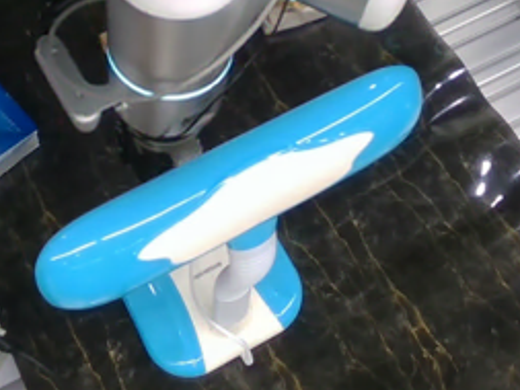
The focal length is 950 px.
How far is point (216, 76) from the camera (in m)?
0.723
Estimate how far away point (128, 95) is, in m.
0.739
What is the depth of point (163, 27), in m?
0.637
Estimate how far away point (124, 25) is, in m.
0.658
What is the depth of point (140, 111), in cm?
74.8
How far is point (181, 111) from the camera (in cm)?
74.2
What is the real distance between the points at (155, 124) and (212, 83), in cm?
6.6
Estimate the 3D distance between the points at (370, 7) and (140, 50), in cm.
17.5
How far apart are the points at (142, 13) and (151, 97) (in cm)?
12.4
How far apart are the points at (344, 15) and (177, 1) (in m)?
0.168
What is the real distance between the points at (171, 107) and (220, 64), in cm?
5.6
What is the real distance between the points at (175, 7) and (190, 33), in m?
0.035
